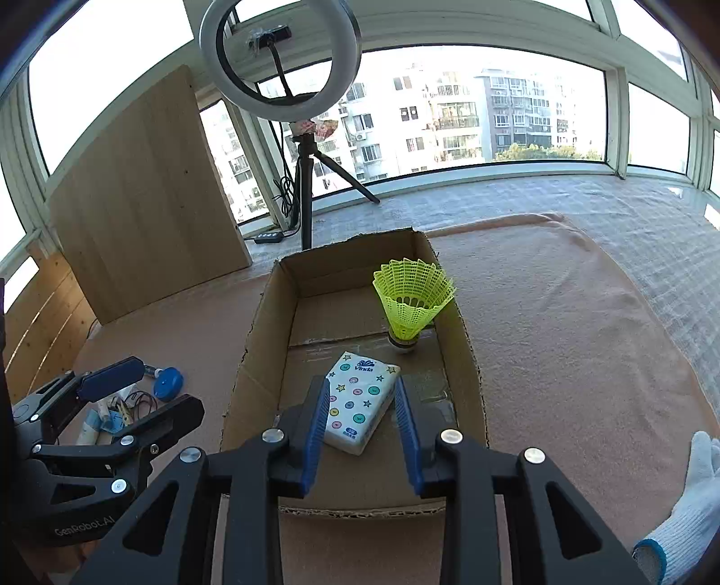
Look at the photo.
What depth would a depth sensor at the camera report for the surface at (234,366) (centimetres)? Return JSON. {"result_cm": 29.8}
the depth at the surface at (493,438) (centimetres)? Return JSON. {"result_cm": 17.8}
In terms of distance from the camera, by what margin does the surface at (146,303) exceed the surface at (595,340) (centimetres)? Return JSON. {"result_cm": 29.4}
